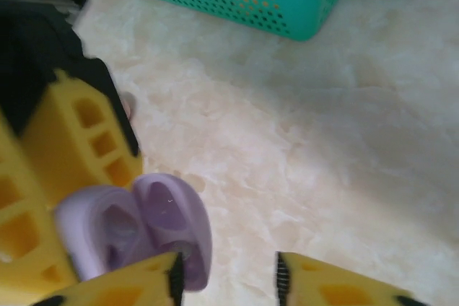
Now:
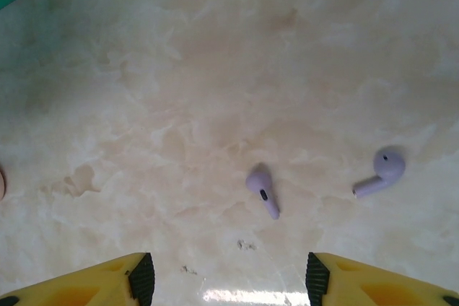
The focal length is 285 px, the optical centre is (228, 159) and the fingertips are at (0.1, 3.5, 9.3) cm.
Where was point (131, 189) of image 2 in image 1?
[223, 230]
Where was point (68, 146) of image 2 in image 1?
[200, 153]
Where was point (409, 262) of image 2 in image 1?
out of view
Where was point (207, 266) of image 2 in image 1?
out of view
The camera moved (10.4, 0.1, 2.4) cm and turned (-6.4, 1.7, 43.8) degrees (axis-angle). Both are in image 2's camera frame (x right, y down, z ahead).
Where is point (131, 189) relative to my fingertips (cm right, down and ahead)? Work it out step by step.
Match in image 1: (223, 230)
Lens distortion: small
Without the rotation = (223, 230) rotated by (6.4, -1.7, -43.8) degrees = (254, 187)
Disparity in x = 254 - 131 = 123 px
Pixels from centre = 254 - 228 = 26 px
Depth = (focal length * move right - pixels from centre * move ahead) / disparity = (285 * 10.4 - 26 * 2.4) / 123 = (2964 - 62.4) / 123 = 2901.6 / 123 = 23.6 cm
Right of the camera = (x - centre x) * depth / focal length = (131 - 228) * 23.6 / 285 = -8.0 cm
Down from the camera = (y - centre y) * depth / focal length = (189 - 159) * 23.6 / 285 = 2.5 cm
Offset = (right, down, depth) - fingertips = (-8.0, 2.5, 23.6) - (0.1, 3.5, 9.3) = (-8.1, -1.0, 14.3) cm
Between the fingers? no
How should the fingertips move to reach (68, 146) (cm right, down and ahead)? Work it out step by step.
Match in image 1: (200, 153)
Lens distortion: small
Without the rotation = (200, 153) rotated by (6.4, -1.7, -43.8) degrees = (184, 148)
Disparity in x = 184 - 68 = 116 px
Pixels from centre = 184 - 228 = -44 px
Depth = (focal length * move right - pixels from centre * move ahead) / disparity = (285 * 10.4 - (-44) * 2.4) / 116 = (2964 - (-105.6)) / 116 = 3069.6 / 116 = 26.5 cm
Right of the camera: about -15.1 cm
Down from the camera: about -1.3 cm
Offset = (right, down, depth) - fingertips = (-15.1, -1.3, 26.5) - (0.1, 3.5, 9.3) = (-15.2, -4.8, 17.2) cm
Between the fingers? no
